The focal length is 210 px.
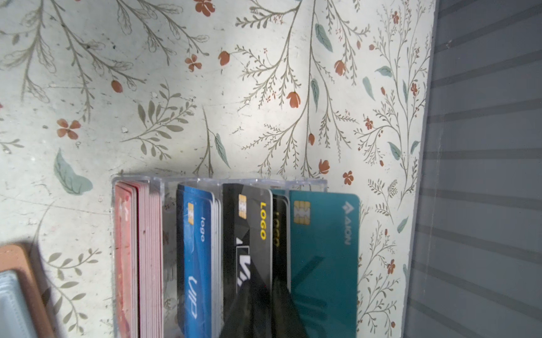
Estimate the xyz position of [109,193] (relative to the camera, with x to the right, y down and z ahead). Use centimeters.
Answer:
(-11.0, 1.6, 14.0)

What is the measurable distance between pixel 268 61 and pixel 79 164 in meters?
0.16

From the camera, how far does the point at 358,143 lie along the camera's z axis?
259 mm

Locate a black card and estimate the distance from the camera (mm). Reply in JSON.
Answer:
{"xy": [251, 236], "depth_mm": 96}

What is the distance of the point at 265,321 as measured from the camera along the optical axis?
0.288 feet

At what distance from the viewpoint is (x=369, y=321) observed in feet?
0.91

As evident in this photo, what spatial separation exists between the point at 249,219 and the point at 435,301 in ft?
1.24

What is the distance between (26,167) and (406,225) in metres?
0.40

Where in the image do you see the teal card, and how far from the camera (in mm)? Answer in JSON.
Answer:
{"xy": [323, 249], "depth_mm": 104}

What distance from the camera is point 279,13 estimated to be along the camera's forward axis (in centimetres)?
20.2

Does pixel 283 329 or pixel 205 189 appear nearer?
pixel 283 329

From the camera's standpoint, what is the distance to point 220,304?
0.10 m

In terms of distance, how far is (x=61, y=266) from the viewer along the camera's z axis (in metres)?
0.13

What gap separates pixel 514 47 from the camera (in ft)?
0.95

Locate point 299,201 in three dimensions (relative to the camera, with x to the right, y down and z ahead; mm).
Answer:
(14, 16, 107)

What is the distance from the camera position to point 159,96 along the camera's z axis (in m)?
0.15

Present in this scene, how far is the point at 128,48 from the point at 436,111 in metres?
0.43

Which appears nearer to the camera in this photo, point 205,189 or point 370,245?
point 205,189

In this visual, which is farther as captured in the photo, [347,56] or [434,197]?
[434,197]
